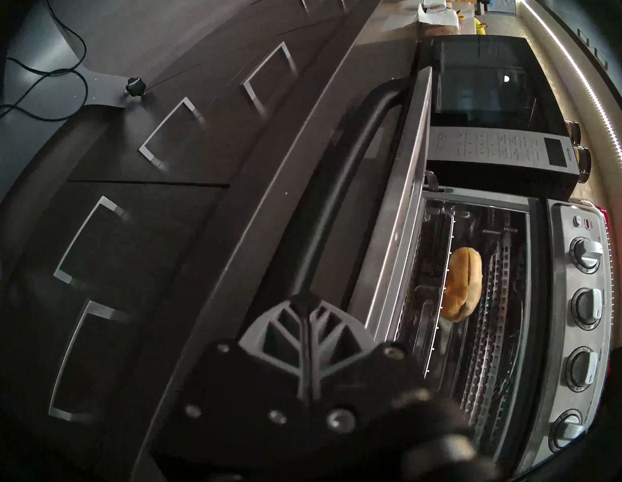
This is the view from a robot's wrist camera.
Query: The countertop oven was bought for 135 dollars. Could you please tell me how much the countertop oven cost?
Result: The countertop oven cost 135 dollars.
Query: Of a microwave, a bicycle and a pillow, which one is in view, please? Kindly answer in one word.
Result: Microwave
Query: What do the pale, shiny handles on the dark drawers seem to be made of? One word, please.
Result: Metal
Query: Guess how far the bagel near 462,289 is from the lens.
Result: 297 mm.
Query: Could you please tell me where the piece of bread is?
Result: Inside the toaster oven
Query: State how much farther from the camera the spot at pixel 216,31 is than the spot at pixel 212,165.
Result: 543 mm.
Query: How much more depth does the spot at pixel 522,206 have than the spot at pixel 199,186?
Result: 90 mm.
